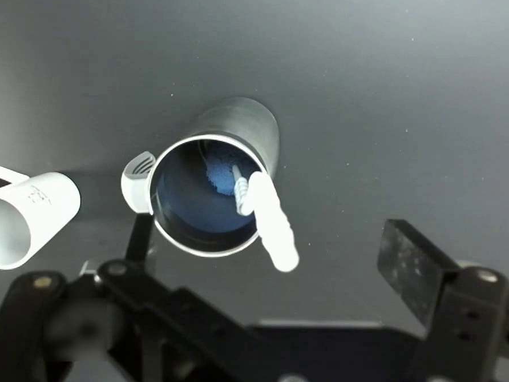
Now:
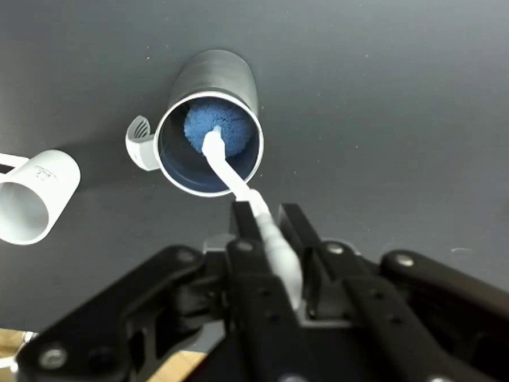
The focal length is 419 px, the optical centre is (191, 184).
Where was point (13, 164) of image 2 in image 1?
[11, 179]
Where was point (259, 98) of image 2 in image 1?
[281, 155]
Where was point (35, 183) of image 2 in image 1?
[24, 204]
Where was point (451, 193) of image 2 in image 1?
hidden
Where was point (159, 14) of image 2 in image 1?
[191, 52]
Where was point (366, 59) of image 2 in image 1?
[406, 134]
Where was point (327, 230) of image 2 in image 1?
[337, 316]
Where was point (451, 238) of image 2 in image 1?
hidden
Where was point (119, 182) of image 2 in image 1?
[119, 219]
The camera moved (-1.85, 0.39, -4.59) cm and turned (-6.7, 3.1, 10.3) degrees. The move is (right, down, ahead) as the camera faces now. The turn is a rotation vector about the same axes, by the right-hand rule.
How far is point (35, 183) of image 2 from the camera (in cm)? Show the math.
In image 1: (24, 204)
Lens distortion: small
With the camera's turn undone = (24, 204) rotated by (6.7, -3.1, -10.3) degrees = (0, 187)
Disparity in x = 0 - 35 = -35 px
Pixels from centre = 0 - 191 = -191 px
Depth = (focal length * move right - pixels from centre * move ahead) / disparity = (419 * (-1.85) - (-191) * (-4.59)) / (-35) = (-775.15 - 876.69) / (-35) = -1651.84 / (-35) = 47.2 cm
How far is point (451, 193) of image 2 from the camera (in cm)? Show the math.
In image 1: hidden, so can't triangulate
Depth: about 56.2 cm
